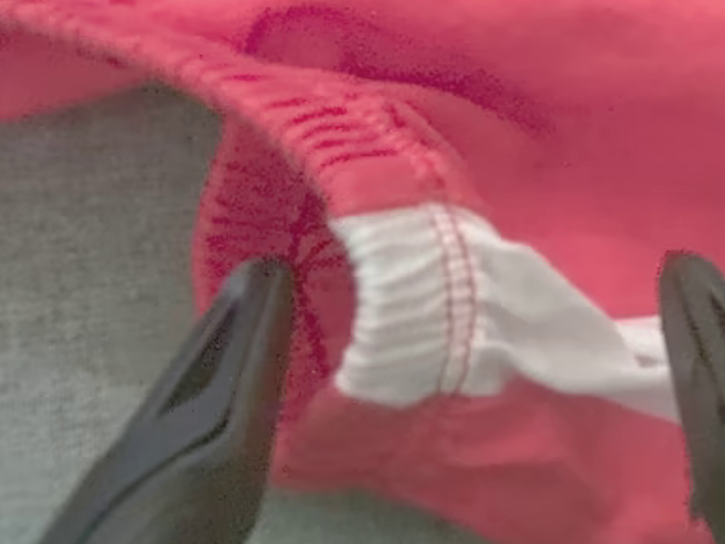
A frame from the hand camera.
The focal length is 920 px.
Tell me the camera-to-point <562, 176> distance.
About 14.1 cm

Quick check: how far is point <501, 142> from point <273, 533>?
About 6.4 cm

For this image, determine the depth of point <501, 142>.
About 13.7 cm

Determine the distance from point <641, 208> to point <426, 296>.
About 5.8 cm

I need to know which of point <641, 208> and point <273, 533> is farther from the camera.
Point <641, 208>

